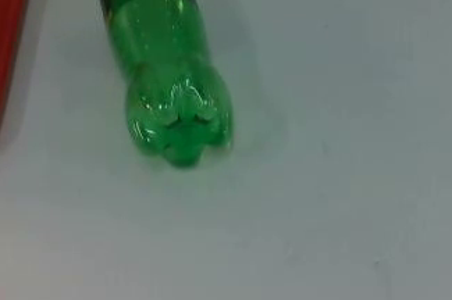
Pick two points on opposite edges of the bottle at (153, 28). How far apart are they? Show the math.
Physical size ≈ 5.6 cm
Endpoints: (112, 42), (199, 13)
Apparent size = √((199 - 112)² + (42 - 13)²) = 92 px
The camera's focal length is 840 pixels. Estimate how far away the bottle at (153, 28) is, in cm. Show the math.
Distance = focal length · physical size / apparent size = 840 · 5.6 / 92 = 51.1 cm
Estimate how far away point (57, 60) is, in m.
0.564
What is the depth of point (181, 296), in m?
0.447
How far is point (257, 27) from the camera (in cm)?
58.4
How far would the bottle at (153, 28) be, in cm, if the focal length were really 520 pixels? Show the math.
Distance = focal length · physical size / apparent size = 520 · 5.6 / 92 = 31.7 cm
